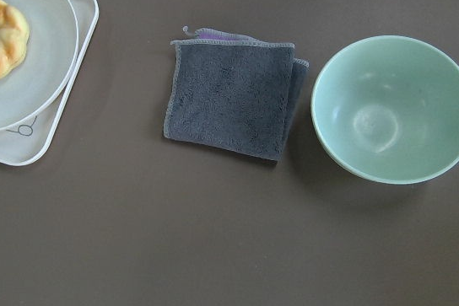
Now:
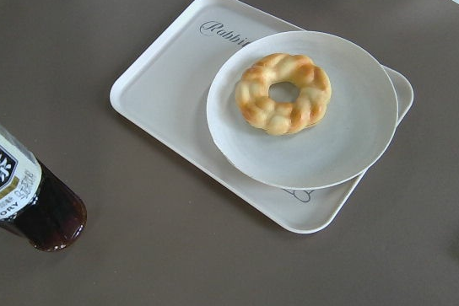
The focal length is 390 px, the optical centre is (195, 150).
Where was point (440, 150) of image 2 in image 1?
[132, 48]
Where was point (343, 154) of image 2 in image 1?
[51, 80]
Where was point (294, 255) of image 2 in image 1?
[29, 184]
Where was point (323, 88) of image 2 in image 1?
[14, 26]
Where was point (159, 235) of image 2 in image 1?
out of view
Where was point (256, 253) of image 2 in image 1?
out of view
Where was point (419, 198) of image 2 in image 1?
[120, 97]
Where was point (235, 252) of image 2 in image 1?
out of view
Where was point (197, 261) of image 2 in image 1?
out of view
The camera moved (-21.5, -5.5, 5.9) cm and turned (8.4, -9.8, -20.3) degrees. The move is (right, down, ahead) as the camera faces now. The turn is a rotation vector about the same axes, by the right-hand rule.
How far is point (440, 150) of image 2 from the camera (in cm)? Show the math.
Same point in image 1: (132, 48)
Lens distortion: small
Without the rotation = (132, 48) rotated by (-8.4, 9.8, 20.3) degrees = (227, 103)
Disparity in x = 227 − 440 = -213 px
Pixels from centre = 227 − 195 = 32 px
Depth = (focal length × move right − pixels from centre × move ahead) ÷ disparity = (390 × (-21.5) − 32 × 5.9) ÷ (-213) = (-8385 − 188.8) ÷ (-213) = -8573.8 ÷ (-213) = 40.3 cm
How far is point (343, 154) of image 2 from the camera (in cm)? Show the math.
Same point in image 1: (51, 80)
Lens distortion: small
Without the rotation = (51, 80) rotated by (-8.4, 9.8, 20.3) degrees = (145, 107)
Disparity in x = 145 − 343 = -198 px
Pixels from centre = 145 − 195 = -50 px
Depth = (focal length × move right − pixels from centre × move ahead) ÷ disparity = (390 × (-21.5) − (-50) × 5.9) ÷ (-198) = (-8385 − (-295)) ÷ (-198) = -8090 ÷ (-198) = 40.9 cm
